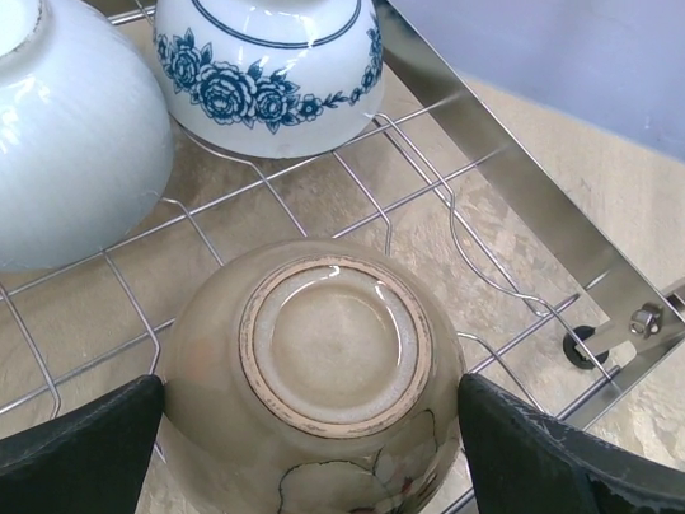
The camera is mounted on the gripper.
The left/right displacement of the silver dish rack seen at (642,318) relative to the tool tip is 141 millimetres right.
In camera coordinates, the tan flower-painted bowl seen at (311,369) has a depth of 129 millimetres.
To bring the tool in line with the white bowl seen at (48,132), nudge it left.
